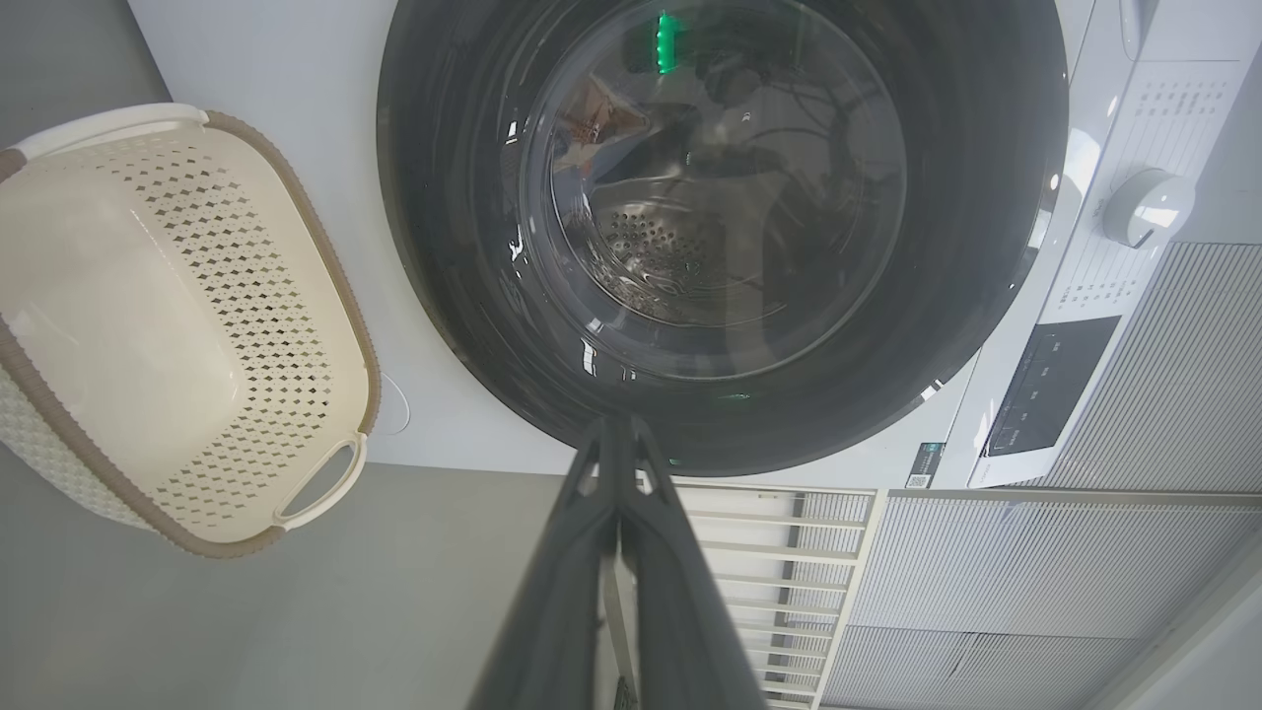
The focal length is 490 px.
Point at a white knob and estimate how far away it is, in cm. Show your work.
Location: (1150, 205)
Edge pixels: (1132, 247), (1165, 171)
Span in the image = √((1165 - 1132)² + (247 - 171)²) = 83 px
Physical span ≈ 4.8 cm
Distance = focal length × physical span / span in the image = 490 × 4.8 / 83 = 28.3 cm
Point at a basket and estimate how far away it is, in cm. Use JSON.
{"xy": [190, 378], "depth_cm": 39.8}
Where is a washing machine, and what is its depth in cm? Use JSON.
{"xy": [716, 218], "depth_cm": 37.4}
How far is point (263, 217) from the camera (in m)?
0.364
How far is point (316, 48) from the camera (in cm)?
32.2
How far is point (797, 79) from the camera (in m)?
0.315
